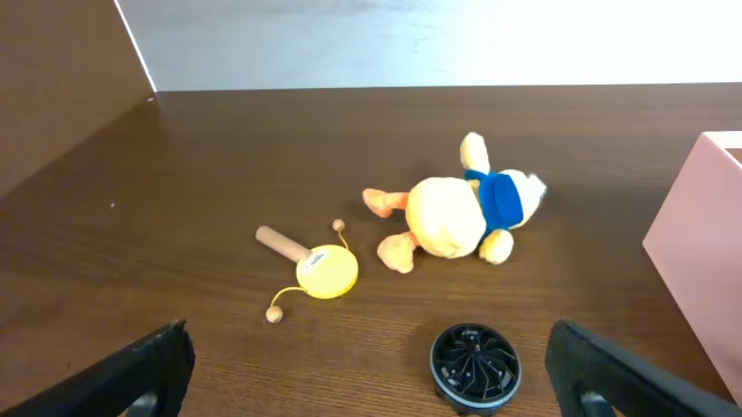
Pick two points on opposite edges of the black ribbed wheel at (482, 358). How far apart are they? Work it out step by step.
Actual size: about 5.0 cm
Edge pixels: (445, 396), (503, 338)
Apparent size = sqrt((503 - 445)^2 + (396 - 338)^2) = 82 px
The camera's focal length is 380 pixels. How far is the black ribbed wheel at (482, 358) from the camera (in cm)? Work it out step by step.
Distance = focal length * actual size / apparent size = 380 * 5.0 / 82 = 23.2 cm
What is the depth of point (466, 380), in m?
0.214
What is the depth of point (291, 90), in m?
0.639
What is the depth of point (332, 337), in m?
0.269
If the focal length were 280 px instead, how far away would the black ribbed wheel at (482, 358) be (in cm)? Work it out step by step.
Distance = focal length * actual size / apparent size = 280 * 5.0 / 82 = 17.1 cm
